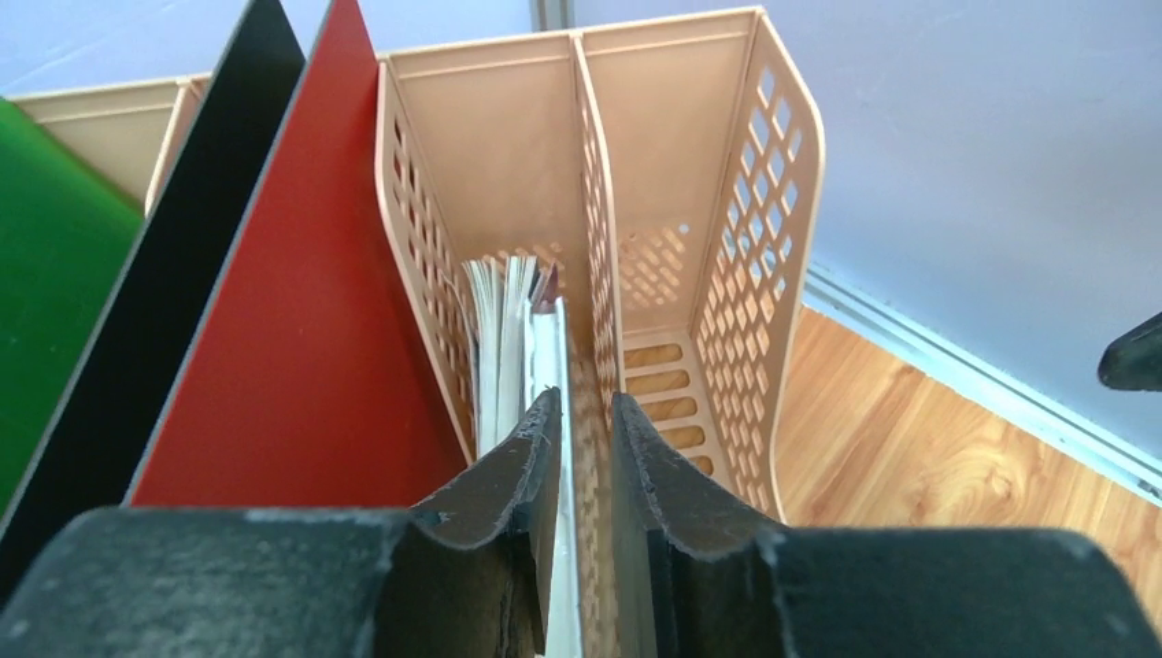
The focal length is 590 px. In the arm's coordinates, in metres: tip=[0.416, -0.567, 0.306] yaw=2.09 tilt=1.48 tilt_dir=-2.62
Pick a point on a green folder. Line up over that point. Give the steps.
Green folder: pixel (70, 218)
Spot straight below the gripper: (605, 602)
Offset right in the image ≈ -0.222 m
Offset up in the image ≈ 0.111 m
Image right, in the arm's axes = (cos(yaw), sin(yaw)) = (cos(2.09), sin(2.09)) = (-0.496, 0.868)
Image up, in the arm's axes = (-sin(yaw), cos(yaw)) = (-0.868, -0.496)
Move = offset right · image right + offset up · image up = -0.222 · (-0.496, 0.868) + 0.111 · (-0.868, -0.496) = (0.014, -0.248) m
Goal = tip + move = (0.416, -0.567) + (0.014, -0.248) = (0.430, -0.815) m
Length of the move = √(0.014² + (-0.248)²) = 0.248 m
Lined up to begin with (within 0.02 m)? 0.248 ≥ 0.02, so no
